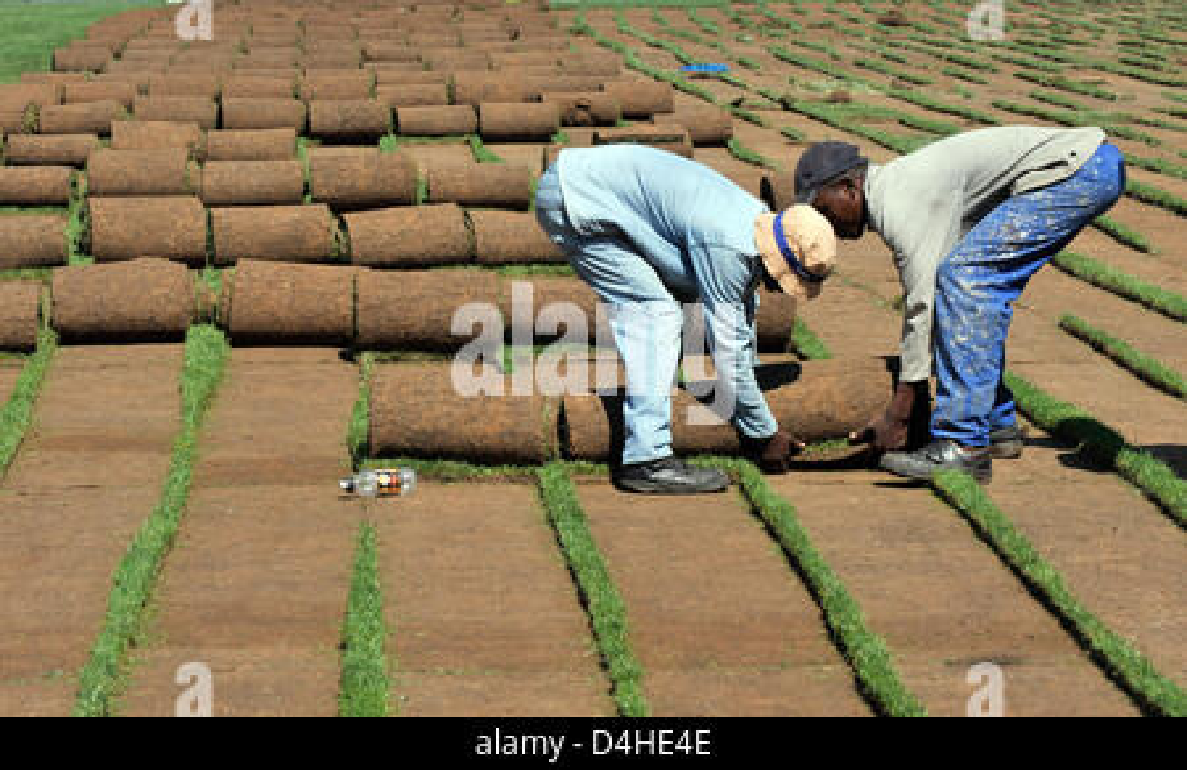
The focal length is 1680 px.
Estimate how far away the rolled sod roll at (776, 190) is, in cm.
1136.7
